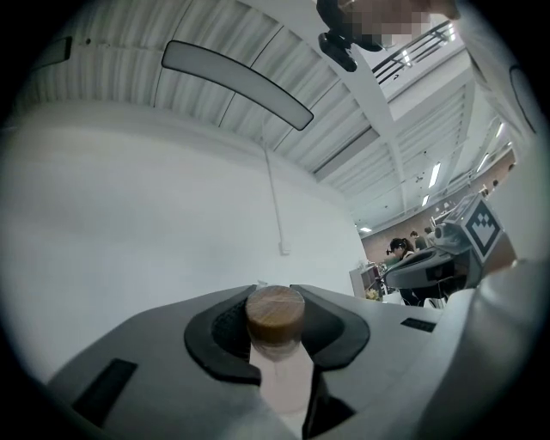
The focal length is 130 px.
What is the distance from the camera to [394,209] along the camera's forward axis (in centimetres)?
429.4

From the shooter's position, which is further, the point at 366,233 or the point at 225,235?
the point at 366,233

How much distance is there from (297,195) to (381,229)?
638.4 centimetres

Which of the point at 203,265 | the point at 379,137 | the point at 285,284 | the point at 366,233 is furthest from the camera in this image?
the point at 366,233

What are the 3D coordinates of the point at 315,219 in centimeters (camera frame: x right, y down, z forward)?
(47.4, -0.8, 146.5)

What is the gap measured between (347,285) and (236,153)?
1867 mm

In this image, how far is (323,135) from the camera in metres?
1.455

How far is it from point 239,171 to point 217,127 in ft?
2.175

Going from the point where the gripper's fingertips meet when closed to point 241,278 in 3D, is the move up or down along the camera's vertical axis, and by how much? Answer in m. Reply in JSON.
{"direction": "down", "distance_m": 0.271}

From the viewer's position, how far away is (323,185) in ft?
7.197

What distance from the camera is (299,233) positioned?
1.164 metres

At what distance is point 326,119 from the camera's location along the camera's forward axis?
1252 millimetres

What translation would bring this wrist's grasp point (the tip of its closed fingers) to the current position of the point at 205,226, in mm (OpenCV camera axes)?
(-399, -18, 574)

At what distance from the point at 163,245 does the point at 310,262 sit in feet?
3.459

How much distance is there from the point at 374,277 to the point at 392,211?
4724 mm

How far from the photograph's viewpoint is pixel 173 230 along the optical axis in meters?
0.562

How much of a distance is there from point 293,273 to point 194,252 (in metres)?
0.678

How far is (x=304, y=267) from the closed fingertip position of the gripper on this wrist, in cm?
99.0

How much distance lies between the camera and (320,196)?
6.094 ft

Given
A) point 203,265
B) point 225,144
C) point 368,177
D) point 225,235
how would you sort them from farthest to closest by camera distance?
point 368,177
point 225,144
point 225,235
point 203,265

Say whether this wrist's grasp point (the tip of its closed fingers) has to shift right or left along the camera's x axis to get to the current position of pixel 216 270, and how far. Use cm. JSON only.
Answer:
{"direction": "left", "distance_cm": 31.4}

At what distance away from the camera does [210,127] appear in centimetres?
108.0

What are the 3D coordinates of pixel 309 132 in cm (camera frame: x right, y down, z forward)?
(43.4, -109.3, 140.9)

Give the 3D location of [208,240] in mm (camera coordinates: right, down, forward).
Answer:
(-365, 110, 661)

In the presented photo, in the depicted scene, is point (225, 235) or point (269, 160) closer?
point (225, 235)

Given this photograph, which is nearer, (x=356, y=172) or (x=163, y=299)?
(x=163, y=299)

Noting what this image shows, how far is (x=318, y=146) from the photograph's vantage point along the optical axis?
1.616 metres
